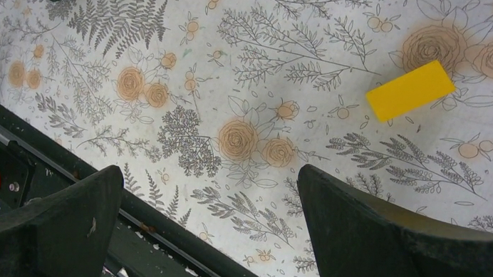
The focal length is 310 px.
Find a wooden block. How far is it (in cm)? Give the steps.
Location: (423, 85)
Endpoints: (403, 76), (417, 107)
Size in the image = sqrt((417 - 403)^2 + (107 - 76)^2) = 34 px
Physical size: about 2.4 cm
Depth = focal length * physical size / size in the image = 310 * 2.4 / 34 = 21.9 cm
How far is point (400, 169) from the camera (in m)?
0.239
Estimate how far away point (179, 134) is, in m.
0.327
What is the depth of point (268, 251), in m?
0.283
